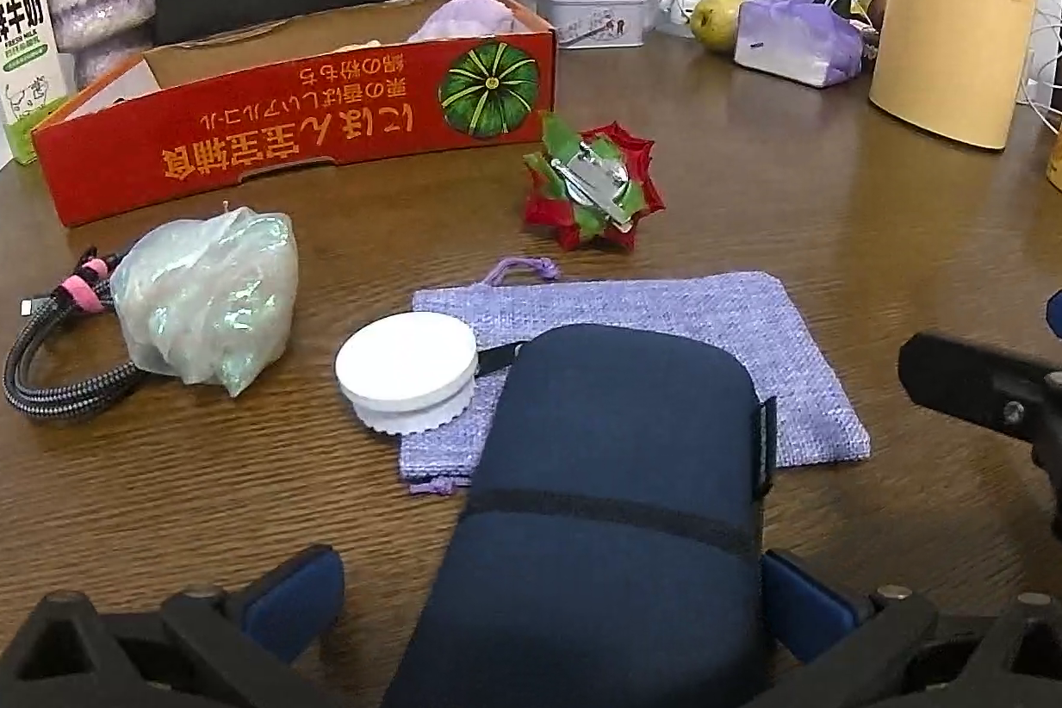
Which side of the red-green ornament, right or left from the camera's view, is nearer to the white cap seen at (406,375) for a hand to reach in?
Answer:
left
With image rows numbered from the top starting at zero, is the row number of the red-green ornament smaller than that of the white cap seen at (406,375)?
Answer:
yes
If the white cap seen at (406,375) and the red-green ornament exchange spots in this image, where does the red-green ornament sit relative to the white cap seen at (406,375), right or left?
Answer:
left
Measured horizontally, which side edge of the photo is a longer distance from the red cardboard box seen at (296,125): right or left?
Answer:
right
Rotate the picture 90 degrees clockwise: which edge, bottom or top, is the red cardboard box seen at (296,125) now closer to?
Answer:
top
